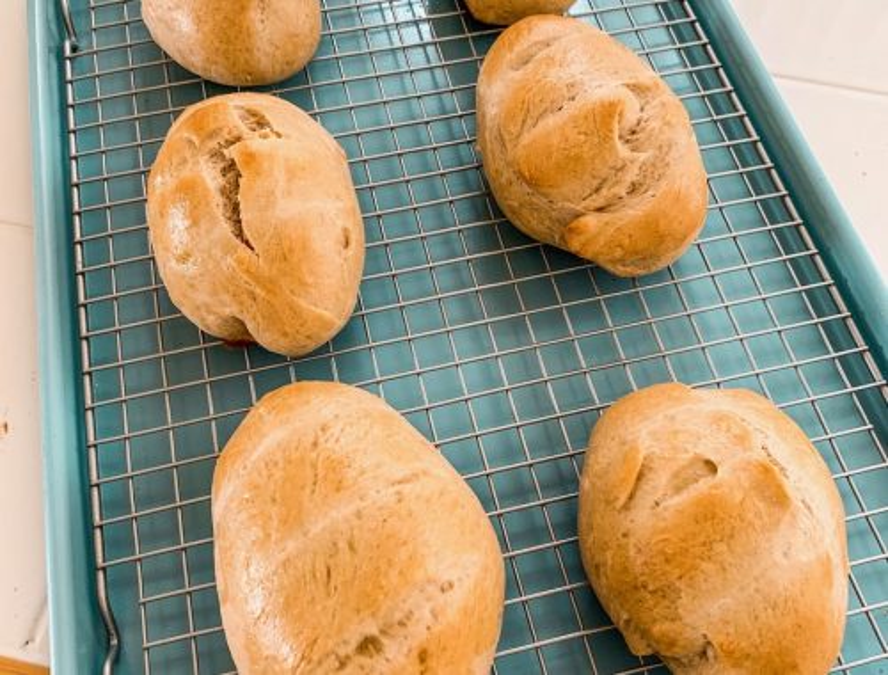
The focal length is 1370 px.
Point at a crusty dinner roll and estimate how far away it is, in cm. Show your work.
Position in the image: (256, 222)
Endpoints: (212, 98), (301, 352)
Size in the image = √((301 − 212)² + (352 − 98)²) = 269 px
Actual size ≈ 9.6 cm
Distance = focal length × actual size / size in the image = 1370 × 9.6 / 269 = 48.9 cm
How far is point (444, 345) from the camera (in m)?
0.526
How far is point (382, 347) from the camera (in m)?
0.524
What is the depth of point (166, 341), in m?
0.522
